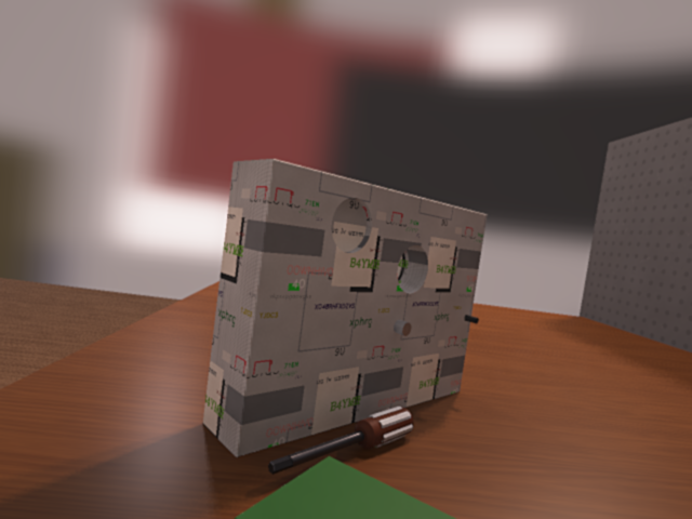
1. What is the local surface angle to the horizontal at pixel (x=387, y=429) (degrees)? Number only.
67
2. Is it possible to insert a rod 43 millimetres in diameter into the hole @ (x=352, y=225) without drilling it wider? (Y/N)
N
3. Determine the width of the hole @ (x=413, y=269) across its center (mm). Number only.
32
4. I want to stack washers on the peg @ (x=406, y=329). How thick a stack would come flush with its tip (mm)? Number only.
7
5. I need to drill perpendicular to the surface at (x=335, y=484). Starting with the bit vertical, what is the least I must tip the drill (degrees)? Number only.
0
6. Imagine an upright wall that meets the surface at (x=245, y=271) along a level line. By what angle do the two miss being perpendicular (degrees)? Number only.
90
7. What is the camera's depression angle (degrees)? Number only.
3
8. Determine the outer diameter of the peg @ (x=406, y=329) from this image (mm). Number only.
9
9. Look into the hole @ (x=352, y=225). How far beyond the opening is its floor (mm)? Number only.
5
